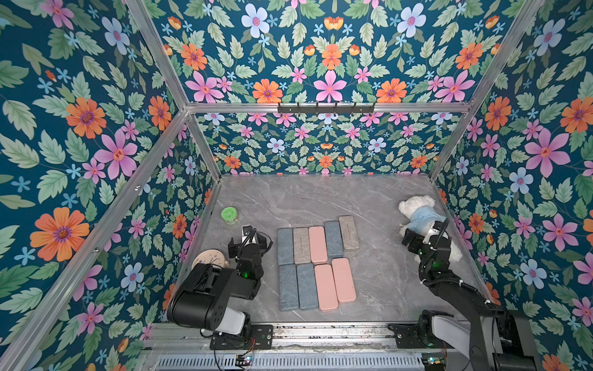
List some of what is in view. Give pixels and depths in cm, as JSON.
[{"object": "grey case with black glasses", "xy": [301, 235], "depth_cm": 96.0}, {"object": "pink case with brown glasses", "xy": [317, 238], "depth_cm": 95.4}, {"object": "grey case with yellow glasses", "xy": [306, 274], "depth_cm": 85.8}, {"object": "green case with black glasses", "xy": [349, 236], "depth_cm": 95.9}, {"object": "grey case with white glasses", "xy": [289, 299], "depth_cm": 80.2}, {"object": "grey case with red glasses", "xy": [285, 246], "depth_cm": 93.0}]
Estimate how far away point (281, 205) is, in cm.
110.7
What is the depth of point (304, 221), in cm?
104.9
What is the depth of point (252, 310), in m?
0.809
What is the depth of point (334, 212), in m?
1.075
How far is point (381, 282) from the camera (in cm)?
87.3
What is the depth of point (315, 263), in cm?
89.8
